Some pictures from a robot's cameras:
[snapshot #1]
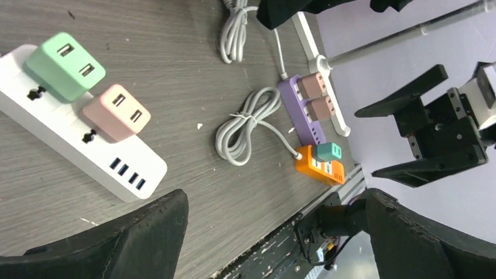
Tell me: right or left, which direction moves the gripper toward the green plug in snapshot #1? left
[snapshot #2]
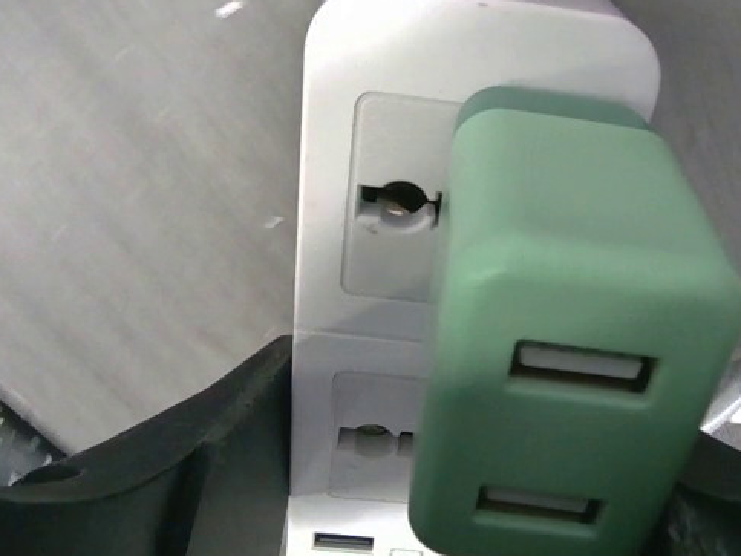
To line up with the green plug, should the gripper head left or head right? right
